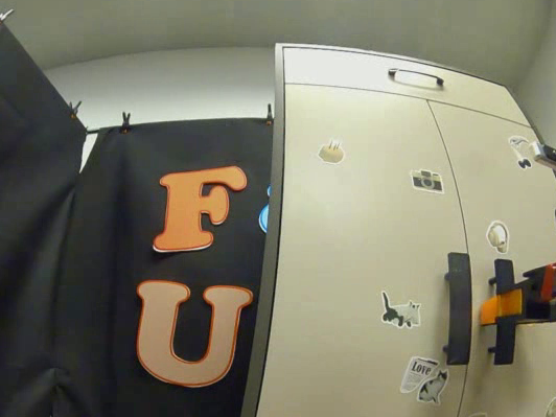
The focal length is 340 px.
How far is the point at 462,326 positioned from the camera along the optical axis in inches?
12.71

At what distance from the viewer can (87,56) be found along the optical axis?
197.3cm

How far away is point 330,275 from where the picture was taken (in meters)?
0.389

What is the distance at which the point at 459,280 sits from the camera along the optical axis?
35.0 centimetres

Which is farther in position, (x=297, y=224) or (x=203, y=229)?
(x=203, y=229)

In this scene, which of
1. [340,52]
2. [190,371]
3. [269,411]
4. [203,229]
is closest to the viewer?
[269,411]

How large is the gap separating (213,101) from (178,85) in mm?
297

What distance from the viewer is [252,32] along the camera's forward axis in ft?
6.396

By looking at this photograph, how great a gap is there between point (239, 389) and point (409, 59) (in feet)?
3.266

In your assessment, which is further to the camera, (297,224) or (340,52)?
(340,52)

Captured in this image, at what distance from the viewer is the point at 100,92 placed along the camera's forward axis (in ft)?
5.914

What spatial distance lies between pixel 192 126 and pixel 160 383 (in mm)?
992

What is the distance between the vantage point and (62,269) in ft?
2.798

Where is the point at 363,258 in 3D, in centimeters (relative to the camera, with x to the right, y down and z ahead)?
(10.6, 6.5, 40.0)

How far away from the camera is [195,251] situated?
0.928m

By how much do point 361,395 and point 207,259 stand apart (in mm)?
672

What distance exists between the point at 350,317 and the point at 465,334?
0.145m

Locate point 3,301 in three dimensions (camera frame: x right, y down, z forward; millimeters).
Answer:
(-680, 242, 599)

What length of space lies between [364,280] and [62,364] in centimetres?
90.0

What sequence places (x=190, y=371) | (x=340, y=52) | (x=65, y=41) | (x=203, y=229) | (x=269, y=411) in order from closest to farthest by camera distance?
(x=269, y=411)
(x=340, y=52)
(x=190, y=371)
(x=203, y=229)
(x=65, y=41)

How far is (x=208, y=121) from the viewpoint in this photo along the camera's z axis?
1.195m

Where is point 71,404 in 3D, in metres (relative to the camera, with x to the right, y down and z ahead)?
(-0.590, 0.653, 0.684)

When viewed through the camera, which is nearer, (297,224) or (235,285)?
(297,224)
